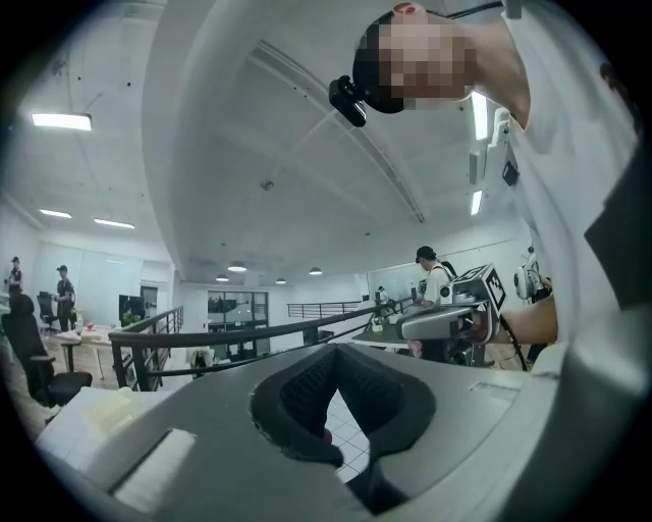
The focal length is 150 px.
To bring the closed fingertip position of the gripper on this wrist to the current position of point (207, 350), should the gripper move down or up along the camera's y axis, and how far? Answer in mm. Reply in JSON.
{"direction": "down", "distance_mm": 3910}

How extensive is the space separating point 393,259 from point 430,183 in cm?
278.8

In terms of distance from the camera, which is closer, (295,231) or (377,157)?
(377,157)

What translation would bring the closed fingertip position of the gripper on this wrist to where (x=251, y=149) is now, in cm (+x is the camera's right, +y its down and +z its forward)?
(-119.9, -180.8, 183.0)

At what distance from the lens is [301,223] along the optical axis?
4220mm

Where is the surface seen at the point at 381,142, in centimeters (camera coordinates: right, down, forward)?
(82.6, -184.3, 194.9)

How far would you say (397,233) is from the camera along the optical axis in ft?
16.656

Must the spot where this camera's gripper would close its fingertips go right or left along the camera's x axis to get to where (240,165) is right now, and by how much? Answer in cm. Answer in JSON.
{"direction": "left", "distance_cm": 149.2}

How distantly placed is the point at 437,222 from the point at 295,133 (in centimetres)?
473.2

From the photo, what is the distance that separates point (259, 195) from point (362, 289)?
4.519 m

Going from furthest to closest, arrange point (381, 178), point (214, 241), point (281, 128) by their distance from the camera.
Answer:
point (214, 241) > point (381, 178) > point (281, 128)

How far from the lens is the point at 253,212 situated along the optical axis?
11.238 feet

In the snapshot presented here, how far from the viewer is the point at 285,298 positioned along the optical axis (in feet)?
24.330

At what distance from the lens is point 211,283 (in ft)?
20.090

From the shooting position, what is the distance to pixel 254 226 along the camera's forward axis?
13.134 ft

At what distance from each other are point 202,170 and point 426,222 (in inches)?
236.35

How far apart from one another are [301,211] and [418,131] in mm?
2940

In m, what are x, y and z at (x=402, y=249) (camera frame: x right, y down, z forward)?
(2.557, -0.432, 4.927)

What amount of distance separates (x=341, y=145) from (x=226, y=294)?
23.605 feet

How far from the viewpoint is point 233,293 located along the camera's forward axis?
21.082ft

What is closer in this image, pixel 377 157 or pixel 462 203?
pixel 377 157

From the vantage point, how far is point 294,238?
4.940 m

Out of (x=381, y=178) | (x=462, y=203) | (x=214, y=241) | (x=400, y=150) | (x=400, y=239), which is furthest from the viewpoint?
(x=400, y=239)

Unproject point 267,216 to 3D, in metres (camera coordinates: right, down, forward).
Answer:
(-1.531, -1.152, 3.681)

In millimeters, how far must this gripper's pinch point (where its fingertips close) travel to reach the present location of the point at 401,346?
1606

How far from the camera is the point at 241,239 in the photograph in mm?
4507
